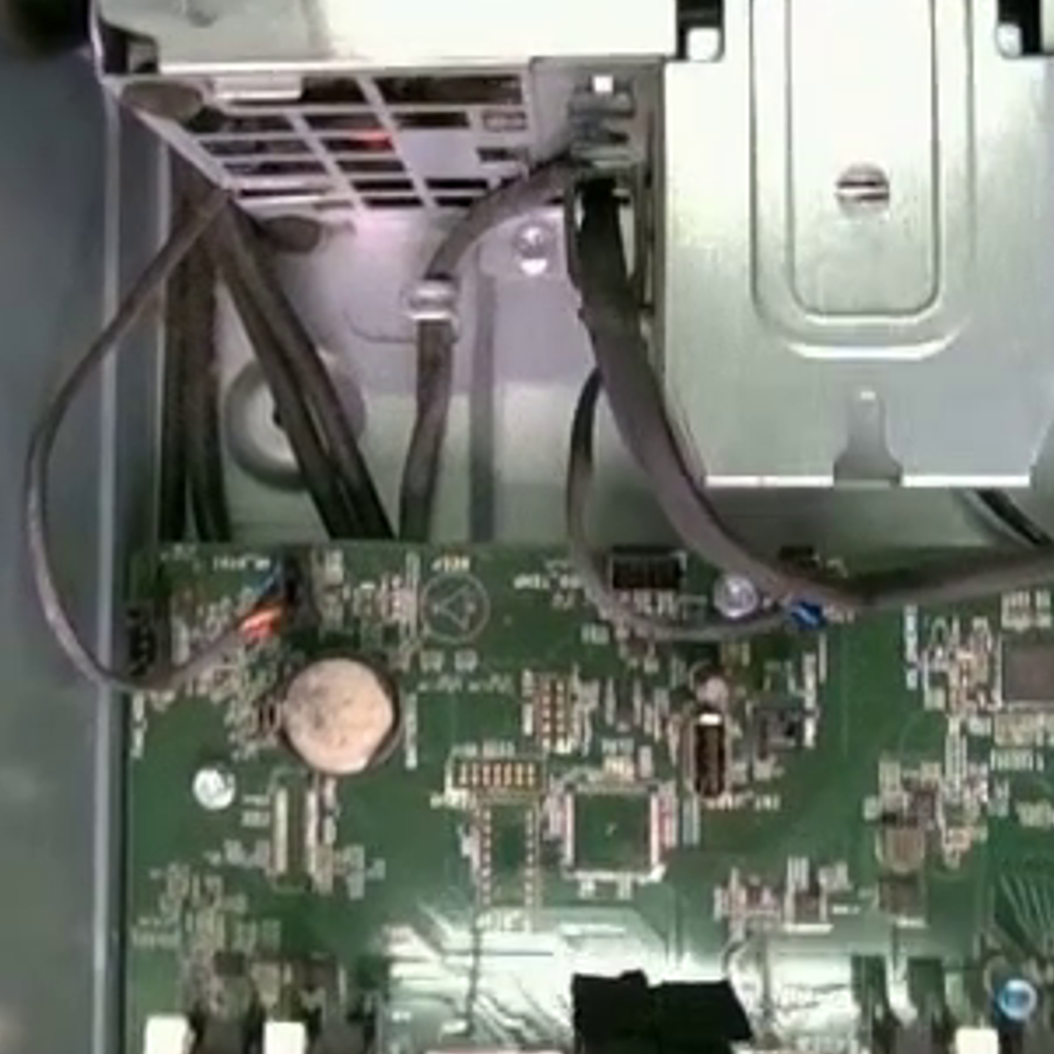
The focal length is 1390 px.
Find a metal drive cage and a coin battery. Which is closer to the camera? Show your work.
Metal drive cage: at (849, 106), depth ~ 16.8 cm
Coin battery: at (341, 705), depth ~ 24.5 cm
Depths: 16.8 < 24.5
Closer: metal drive cage
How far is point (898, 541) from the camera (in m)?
0.258
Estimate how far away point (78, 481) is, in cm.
23.7
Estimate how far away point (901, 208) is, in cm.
16.7
